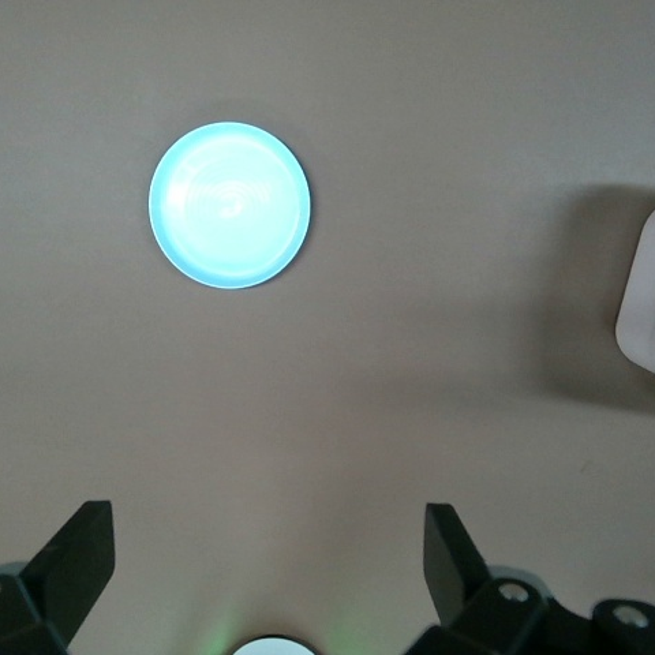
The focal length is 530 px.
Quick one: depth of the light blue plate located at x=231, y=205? The light blue plate located at x=231, y=205 sits about 61 centimetres away.
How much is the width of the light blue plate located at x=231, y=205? I'd say 18 centimetres.
